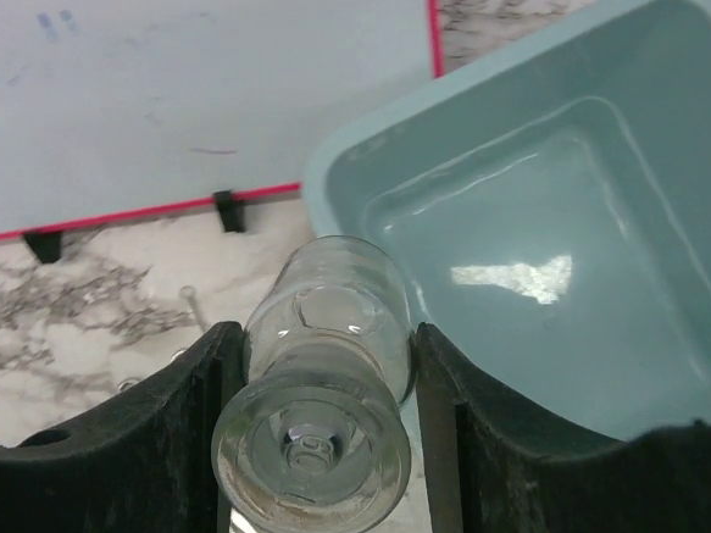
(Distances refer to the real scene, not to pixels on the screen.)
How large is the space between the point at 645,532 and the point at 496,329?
35.2 cm

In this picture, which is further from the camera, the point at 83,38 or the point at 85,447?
the point at 83,38

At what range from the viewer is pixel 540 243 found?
37.7cm

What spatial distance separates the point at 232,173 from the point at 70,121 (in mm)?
106

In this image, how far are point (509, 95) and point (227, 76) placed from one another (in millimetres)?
164

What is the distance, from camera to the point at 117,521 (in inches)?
2.45

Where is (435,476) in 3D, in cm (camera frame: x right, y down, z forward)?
(1.5, 4.0, 10.1)

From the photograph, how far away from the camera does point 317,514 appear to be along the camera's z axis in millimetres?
101

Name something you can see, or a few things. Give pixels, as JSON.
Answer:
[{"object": "clear little glass beaker", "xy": [317, 447]}]

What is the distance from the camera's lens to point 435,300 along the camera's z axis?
0.383 meters

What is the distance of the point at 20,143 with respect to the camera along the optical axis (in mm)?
344

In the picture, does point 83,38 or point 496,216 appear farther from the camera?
point 496,216

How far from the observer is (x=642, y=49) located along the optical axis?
11.23 inches

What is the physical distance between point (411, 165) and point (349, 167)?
0.076 m

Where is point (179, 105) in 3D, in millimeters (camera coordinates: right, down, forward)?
(-110, -100, 328)

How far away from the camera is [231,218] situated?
1.229 ft

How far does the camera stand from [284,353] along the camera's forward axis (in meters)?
0.107

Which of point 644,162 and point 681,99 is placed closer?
point 681,99
